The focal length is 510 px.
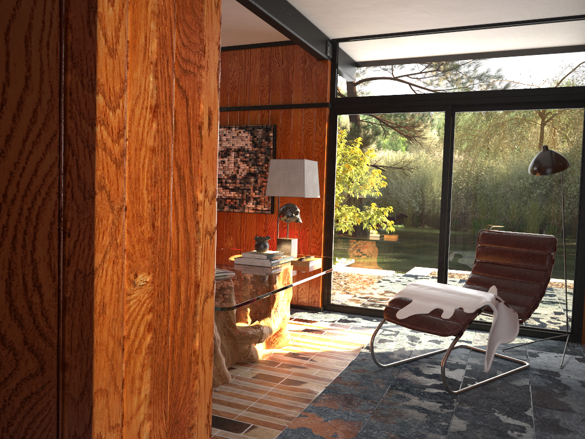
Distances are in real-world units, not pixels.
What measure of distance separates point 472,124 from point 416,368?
2.20 meters

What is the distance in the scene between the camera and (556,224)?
162 inches

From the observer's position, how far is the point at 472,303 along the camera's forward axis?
2977 millimetres

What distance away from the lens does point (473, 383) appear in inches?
121

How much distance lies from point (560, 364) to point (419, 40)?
2842mm

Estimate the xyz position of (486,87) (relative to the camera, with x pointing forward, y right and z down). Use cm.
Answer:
(425, 163, -111)

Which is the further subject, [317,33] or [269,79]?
[269,79]

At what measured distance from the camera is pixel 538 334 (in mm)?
4146

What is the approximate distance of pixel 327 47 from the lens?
465cm

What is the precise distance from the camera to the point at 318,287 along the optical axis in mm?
4833

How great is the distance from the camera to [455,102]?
171 inches

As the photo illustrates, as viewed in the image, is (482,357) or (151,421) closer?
(151,421)

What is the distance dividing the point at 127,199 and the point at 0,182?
217 mm

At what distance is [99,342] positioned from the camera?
2.47 feet

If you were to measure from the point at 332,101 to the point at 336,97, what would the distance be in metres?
0.06

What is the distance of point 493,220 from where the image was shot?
431cm

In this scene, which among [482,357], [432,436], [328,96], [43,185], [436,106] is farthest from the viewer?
[328,96]

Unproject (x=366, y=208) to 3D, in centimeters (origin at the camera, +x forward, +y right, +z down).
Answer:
(470, 69, -10)

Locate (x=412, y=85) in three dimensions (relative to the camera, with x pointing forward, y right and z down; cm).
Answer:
(450, 106, -119)

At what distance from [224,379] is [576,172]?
125 inches

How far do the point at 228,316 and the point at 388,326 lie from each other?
1.85 meters

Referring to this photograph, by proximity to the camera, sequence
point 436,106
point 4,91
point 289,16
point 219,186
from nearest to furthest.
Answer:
point 4,91
point 289,16
point 436,106
point 219,186

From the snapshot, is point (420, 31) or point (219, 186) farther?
point (219, 186)
